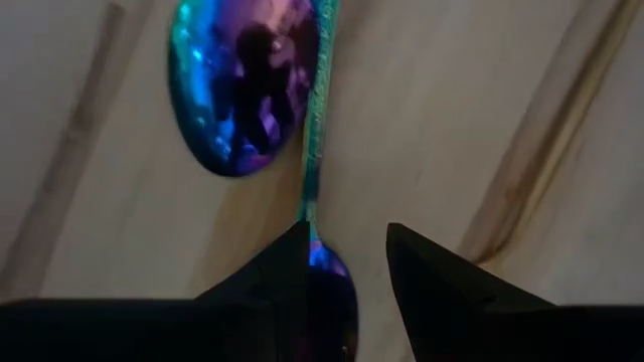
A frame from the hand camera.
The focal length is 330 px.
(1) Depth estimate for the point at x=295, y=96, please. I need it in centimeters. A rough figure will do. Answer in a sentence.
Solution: Its depth is about 10 cm.
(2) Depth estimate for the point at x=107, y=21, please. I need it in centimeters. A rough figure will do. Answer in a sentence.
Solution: Its depth is about 10 cm.
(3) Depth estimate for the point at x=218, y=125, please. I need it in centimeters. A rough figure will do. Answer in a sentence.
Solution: Its depth is about 10 cm.
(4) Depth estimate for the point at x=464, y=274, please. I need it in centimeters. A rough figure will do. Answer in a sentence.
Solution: Its depth is about 7 cm.
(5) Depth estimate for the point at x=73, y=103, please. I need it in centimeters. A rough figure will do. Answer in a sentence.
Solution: Its depth is about 10 cm.
